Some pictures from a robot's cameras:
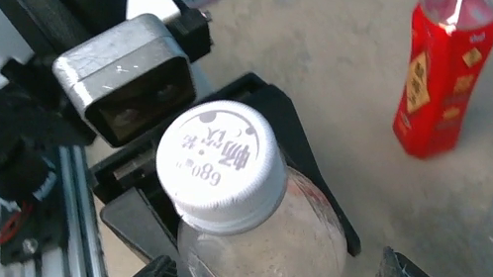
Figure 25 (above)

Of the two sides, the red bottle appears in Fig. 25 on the right.
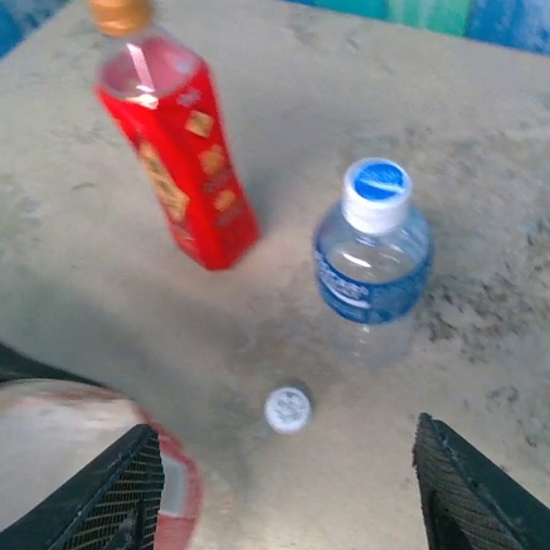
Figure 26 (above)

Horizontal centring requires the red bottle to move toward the right.
